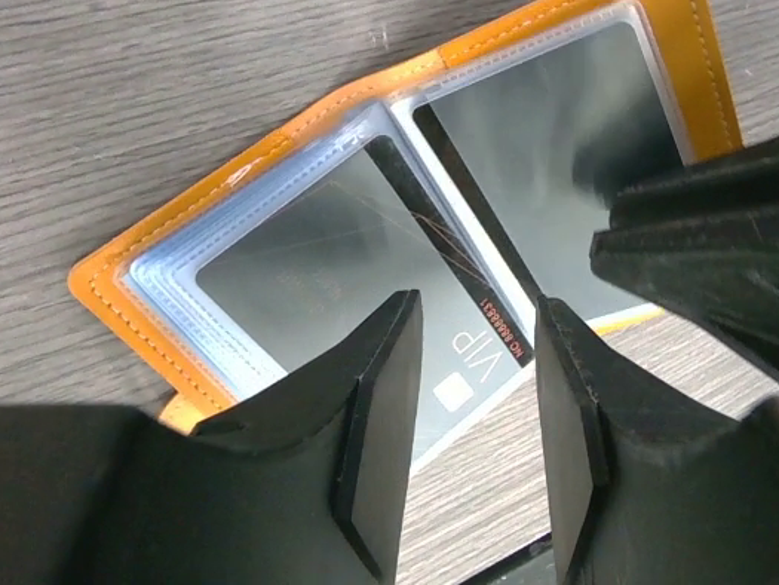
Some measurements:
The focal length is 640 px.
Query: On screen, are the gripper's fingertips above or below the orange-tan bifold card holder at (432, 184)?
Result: below
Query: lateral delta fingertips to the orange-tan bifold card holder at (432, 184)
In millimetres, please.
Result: 10 left
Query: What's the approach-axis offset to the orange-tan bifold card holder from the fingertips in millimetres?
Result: 27
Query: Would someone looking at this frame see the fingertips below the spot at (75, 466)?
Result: no
